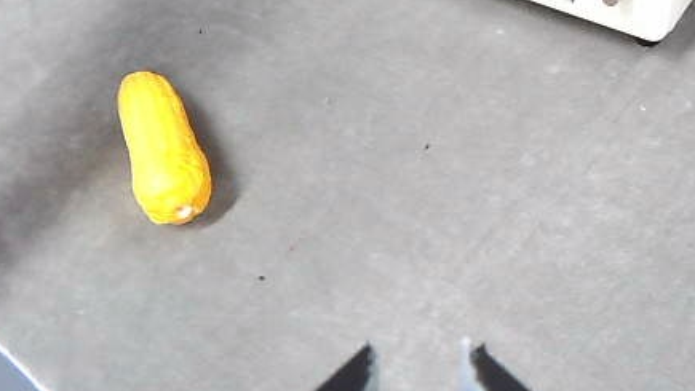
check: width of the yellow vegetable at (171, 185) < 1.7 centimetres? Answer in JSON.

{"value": false}

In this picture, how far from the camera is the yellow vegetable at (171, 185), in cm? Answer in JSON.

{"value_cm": 43.2}

